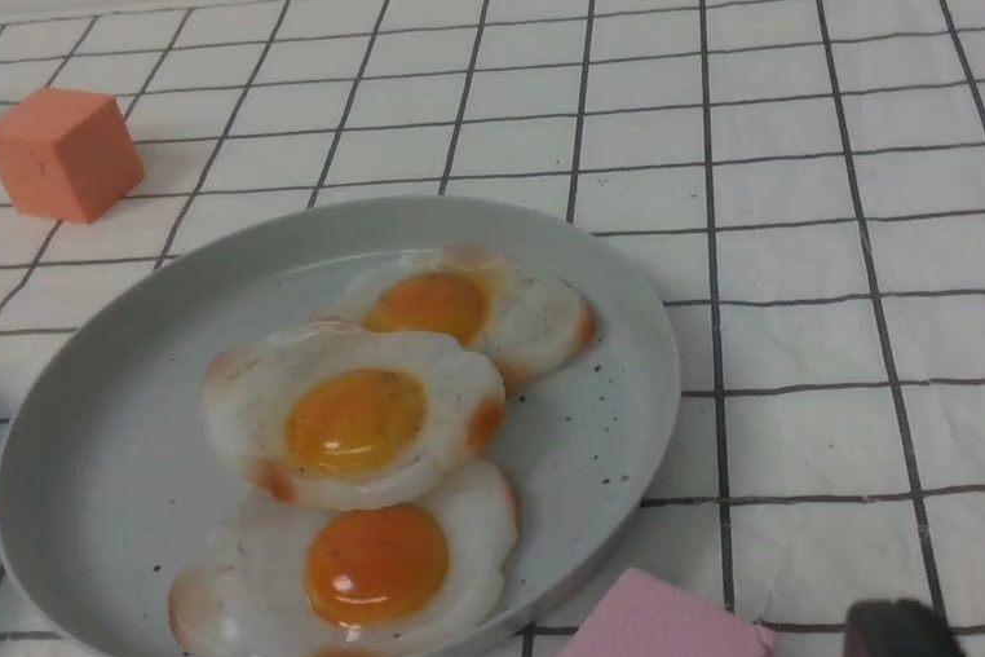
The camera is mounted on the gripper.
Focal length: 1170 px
Q: Jaw opening for the egg yolks in centimetres? Say it as you would aloud.
A: four centimetres
Q: what is distance between the grey plate located at (113,472) and the egg yolks located at (356,418)
Report lengths in centimetres. Say it as you would aloud.
A: eight centimetres
